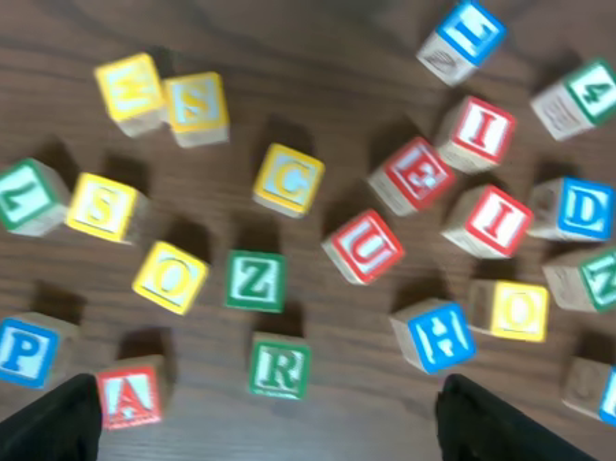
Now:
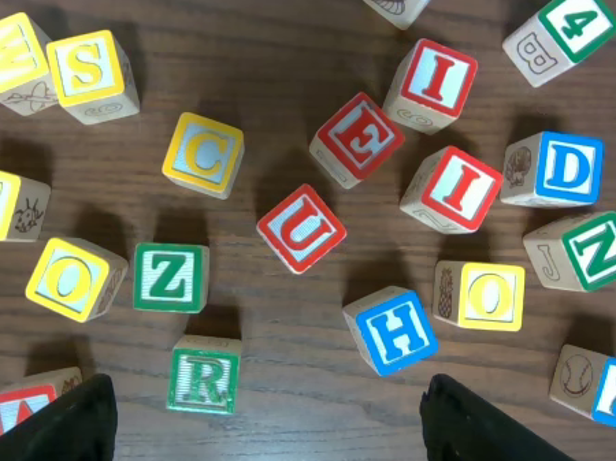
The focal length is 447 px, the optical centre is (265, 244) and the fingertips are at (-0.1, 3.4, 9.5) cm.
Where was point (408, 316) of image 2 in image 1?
[451, 324]
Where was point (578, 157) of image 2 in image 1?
[593, 201]
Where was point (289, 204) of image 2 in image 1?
[357, 225]
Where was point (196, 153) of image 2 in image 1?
[283, 178]
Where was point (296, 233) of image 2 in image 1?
[362, 249]
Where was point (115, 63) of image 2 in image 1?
[221, 100]
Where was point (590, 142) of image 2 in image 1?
[603, 189]
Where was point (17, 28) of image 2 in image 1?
[141, 65]
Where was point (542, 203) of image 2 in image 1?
[562, 236]
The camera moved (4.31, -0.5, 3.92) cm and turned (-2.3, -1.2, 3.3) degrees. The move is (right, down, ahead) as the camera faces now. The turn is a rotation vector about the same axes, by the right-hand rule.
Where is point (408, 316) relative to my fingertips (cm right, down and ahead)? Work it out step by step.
Same point in image 1: (451, 324)
Lens distortion: small
Corrected for the turn = (451, 324) rotated by (2.3, 1.2, -3.3) degrees = (465, 295)
Parallax in x = 465 - 408 = 57 px
Pixels from centre = 465 - 265 = 200 px
Depth = (focal length * move right - pixels from centre * move ahead) / parallax = (447 * 4.31 - 200 * 3.92) / 57 = (1926.57 - 784) / 57 = 1142.57 / 57 = 20.0 cm
Right of the camera = (x - centre x) * depth / focal length = (408 - 265) * 20.0 / 447 = 6.4 cm
Down from the camera = (y - centre y) * depth / focal length = (316 - 244) * 20.0 / 447 = 3.2 cm
Offset = (right, down, depth) - fingertips = (6.4, 3.2, 20.0) - (-0.1, 3.4, 9.5) = (6.5, -0.2, 10.5) cm
Would the fingertips close on that exact spot? no
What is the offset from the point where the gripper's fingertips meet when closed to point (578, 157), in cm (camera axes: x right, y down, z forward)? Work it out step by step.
Same point in image 1: (593, 201)
Lens distortion: small
Corrected for the turn = (593, 201) rotated by (2.3, 1.2, -3.3) degrees = (606, 162)
Parallax in x = 606 - 578 = 28 px
Pixels from centre = 606 - 265 = 341 px
Depth = (focal length * move right - pixels from centre * move ahead) / parallax = (447 * 4.31 - 341 * 3.92) / 28 = (1926.57 - 1336.72) / 28 = 589.85 / 28 = 21.1 cm
Right of the camera: about 15.0 cm
Down from the camera: about -4.2 cm
Offset = (right, down, depth) - fingertips = (15.0, -4.2, 21.1) - (-0.1, 3.4, 9.5) = (15.1, -7.6, 11.6) cm
Would the fingertips close on that exact spot? no
